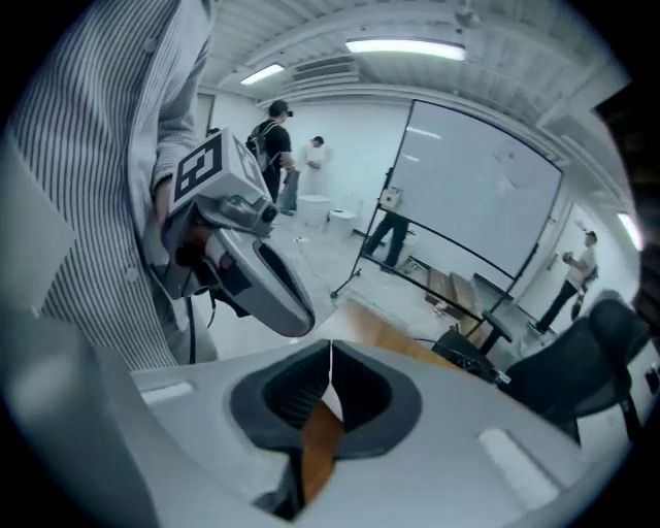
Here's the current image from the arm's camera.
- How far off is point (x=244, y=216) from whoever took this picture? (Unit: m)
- 0.129 meters
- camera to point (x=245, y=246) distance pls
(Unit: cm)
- 11.8 centimeters
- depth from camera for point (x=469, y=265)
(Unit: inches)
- 77.4 inches
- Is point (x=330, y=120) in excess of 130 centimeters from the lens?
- yes
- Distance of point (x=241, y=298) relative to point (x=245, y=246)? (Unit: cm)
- 4.2 centimeters
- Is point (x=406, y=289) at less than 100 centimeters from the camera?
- no
